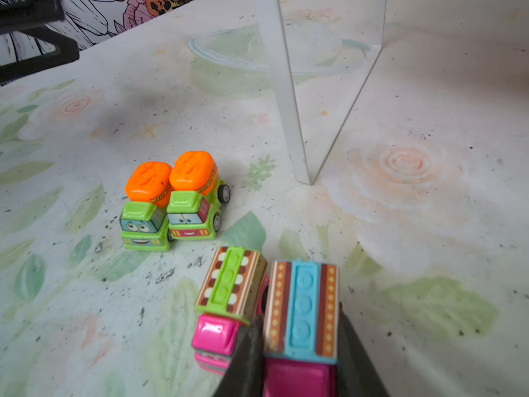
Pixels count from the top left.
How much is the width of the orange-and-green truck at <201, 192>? Measured across, the orange-and-green truck at <201, 192> comes to 3.9 cm.
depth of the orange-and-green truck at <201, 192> The distance from the camera to the orange-and-green truck at <201, 192> is 16.0 cm.
